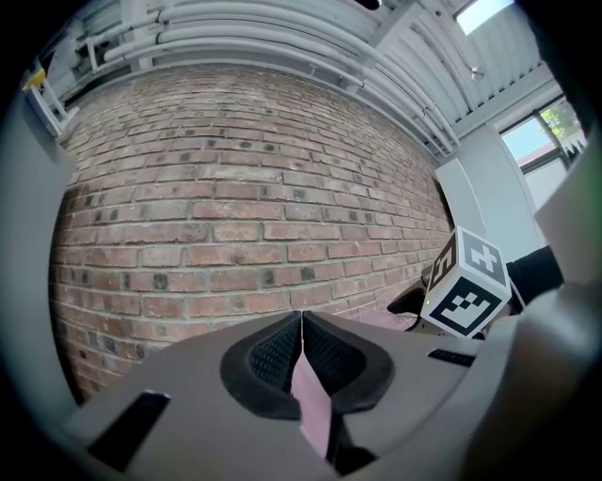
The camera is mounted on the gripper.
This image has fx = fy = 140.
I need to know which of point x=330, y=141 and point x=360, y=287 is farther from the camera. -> point x=330, y=141
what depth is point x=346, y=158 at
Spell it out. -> five hundred fifty-seven millimetres
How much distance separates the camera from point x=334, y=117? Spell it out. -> six hundred thirty-four millimetres
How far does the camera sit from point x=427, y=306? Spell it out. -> one hundred five millimetres
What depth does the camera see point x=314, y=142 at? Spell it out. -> five hundred ten millimetres
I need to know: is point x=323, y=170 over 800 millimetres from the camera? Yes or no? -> no
